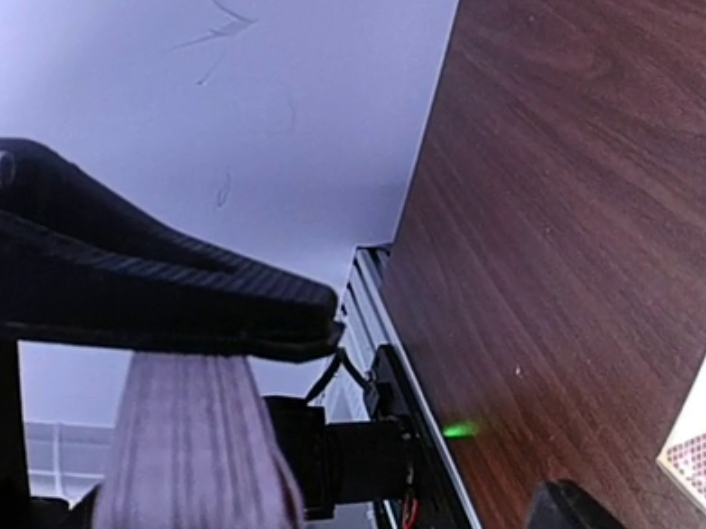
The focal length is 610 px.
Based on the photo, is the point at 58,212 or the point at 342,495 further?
the point at 342,495

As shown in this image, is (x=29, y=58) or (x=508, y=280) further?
(x=29, y=58)

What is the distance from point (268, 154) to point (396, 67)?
13.2cm

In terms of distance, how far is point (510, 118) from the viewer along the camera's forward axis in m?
0.353

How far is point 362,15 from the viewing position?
454mm

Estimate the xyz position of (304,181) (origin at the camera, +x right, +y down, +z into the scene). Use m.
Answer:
(-0.043, -0.074, 0.541)

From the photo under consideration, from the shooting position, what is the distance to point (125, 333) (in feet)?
0.230

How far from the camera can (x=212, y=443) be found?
0.075m

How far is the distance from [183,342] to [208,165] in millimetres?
461

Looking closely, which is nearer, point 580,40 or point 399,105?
point 580,40

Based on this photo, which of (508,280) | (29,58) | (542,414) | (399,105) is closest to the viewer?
(542,414)

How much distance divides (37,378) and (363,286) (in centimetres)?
36.1

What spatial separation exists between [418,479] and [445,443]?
0.039 meters

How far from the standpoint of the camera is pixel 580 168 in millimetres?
290

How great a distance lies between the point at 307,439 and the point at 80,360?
31.1cm

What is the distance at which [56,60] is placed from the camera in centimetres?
42.7

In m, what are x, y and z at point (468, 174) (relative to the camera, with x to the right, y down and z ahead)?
(0.077, -0.059, 0.401)

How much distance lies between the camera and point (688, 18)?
21.4cm

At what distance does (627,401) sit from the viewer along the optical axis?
0.835ft

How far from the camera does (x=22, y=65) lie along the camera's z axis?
42.2 centimetres

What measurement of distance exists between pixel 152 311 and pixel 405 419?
0.406 m

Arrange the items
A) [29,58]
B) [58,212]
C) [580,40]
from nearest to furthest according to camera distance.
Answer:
[58,212] → [580,40] → [29,58]

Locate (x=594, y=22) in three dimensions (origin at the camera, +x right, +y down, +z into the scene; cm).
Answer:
(12.2, -11.7, 27.2)
